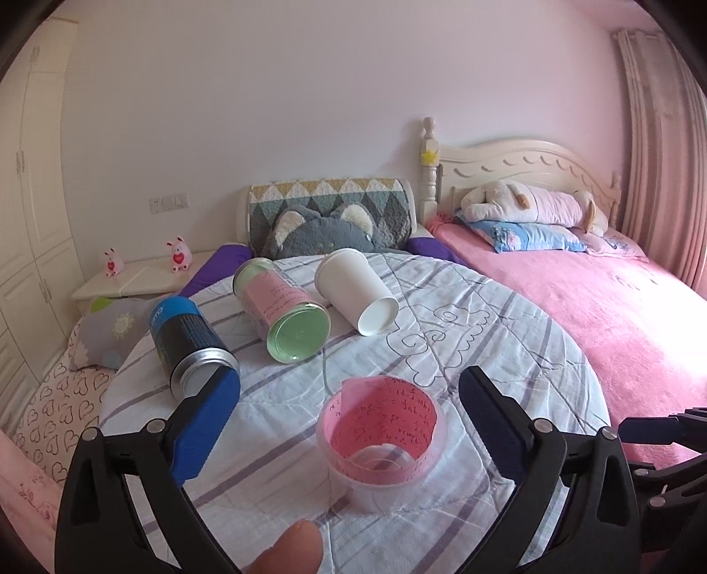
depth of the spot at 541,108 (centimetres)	99.1
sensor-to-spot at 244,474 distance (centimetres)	14.5
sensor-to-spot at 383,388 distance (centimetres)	14.8
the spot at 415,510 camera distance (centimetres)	12.3
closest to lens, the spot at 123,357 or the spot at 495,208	spot at 123,357
